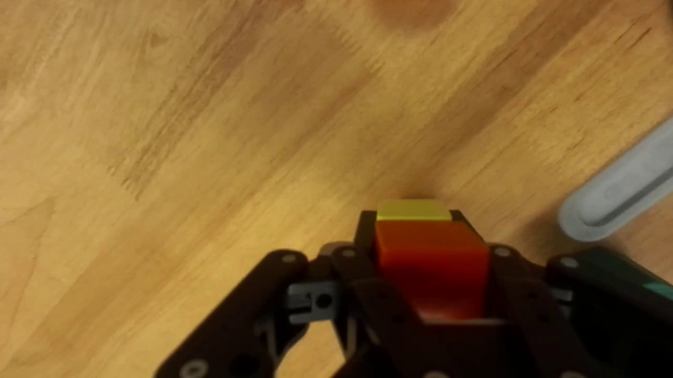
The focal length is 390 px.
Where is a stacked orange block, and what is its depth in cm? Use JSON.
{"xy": [432, 263], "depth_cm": 12.4}
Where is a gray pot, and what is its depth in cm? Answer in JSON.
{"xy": [620, 184], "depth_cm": 17.5}
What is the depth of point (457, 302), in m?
0.125
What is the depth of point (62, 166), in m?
0.201
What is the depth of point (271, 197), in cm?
19.3
